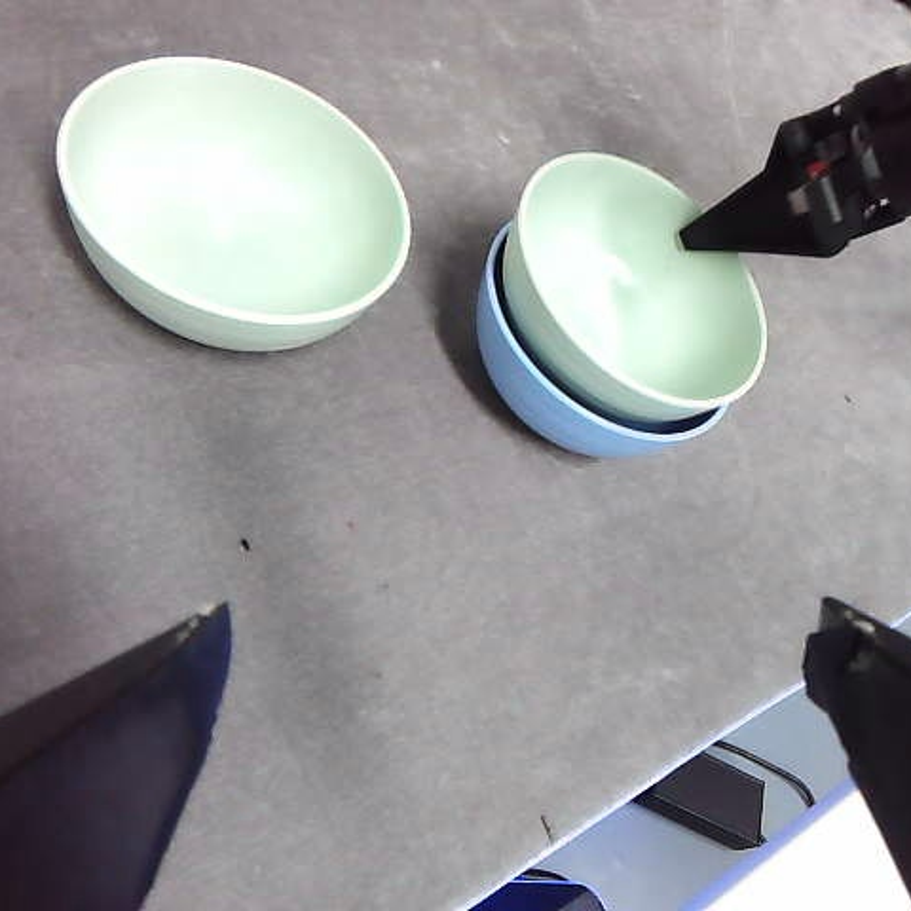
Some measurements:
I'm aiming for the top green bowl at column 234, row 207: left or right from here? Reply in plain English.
The side of the gripper that the top green bowl at column 234, row 207 is on is the left.

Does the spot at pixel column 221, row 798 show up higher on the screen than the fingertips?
No.

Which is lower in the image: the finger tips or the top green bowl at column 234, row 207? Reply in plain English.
The finger tips are lower in the image.

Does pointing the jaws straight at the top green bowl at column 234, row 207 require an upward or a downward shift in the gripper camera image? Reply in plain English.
For the fingers to point right at the top green bowl at column 234, row 207, the wrist-cam view says move up.

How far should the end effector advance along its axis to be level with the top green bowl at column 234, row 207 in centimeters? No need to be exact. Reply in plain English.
To be level with the top green bowl at column 234, row 207, the gripper must still advance 30 cm.

